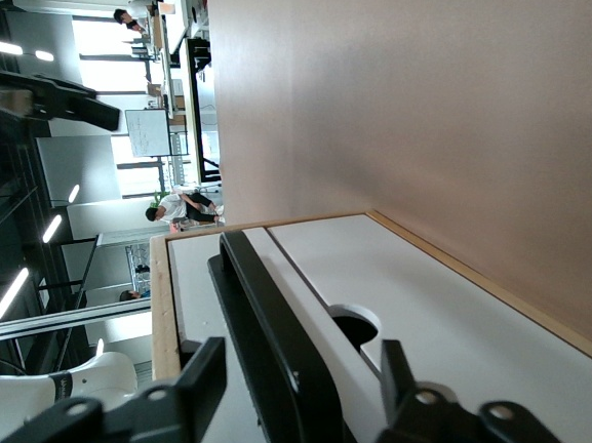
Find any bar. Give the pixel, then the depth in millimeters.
(x=272, y=324), 152 mm
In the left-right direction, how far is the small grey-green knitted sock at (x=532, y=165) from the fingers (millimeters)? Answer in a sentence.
I'd need a view that shows the small grey-green knitted sock, and this one doesn't.
